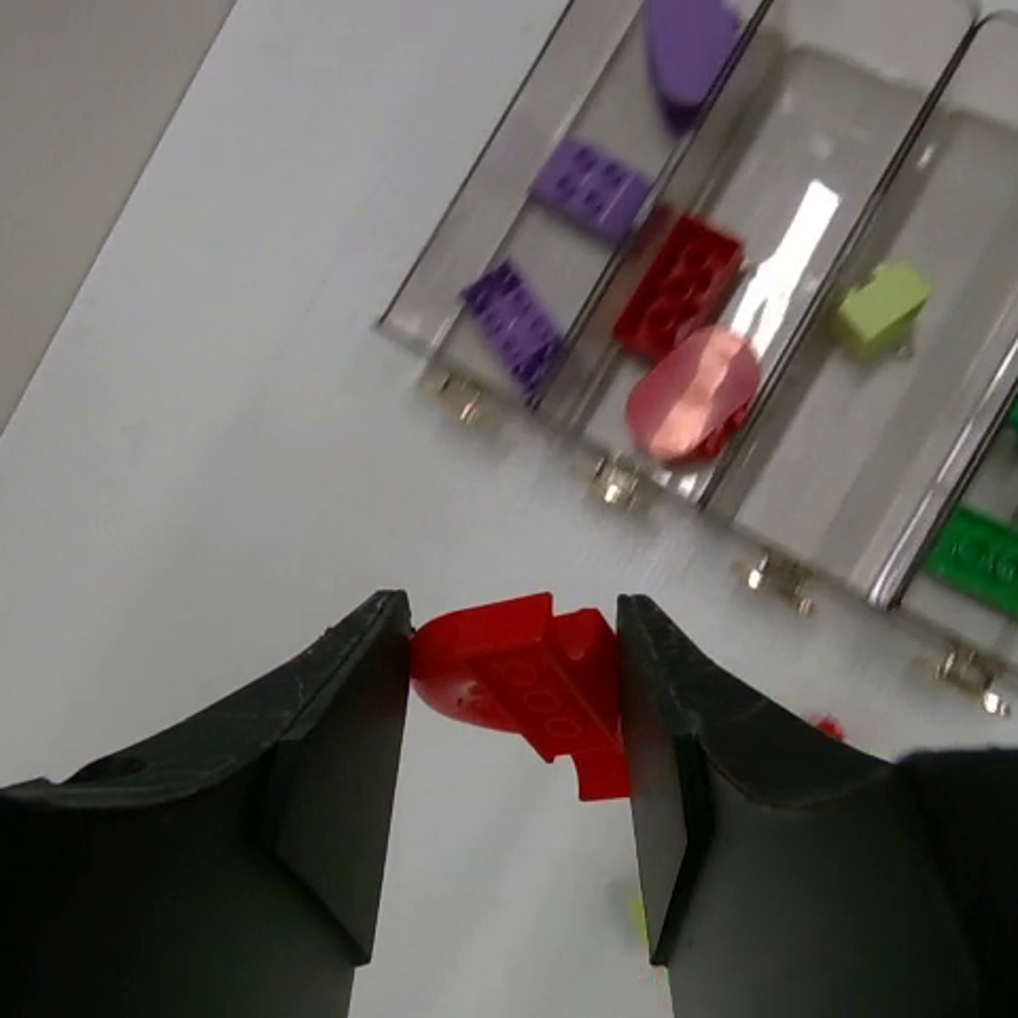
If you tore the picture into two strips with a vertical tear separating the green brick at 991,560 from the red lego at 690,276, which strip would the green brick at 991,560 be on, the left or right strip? Right.
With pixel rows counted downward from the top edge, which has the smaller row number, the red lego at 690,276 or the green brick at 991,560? The red lego.
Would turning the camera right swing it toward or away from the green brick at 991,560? Toward.
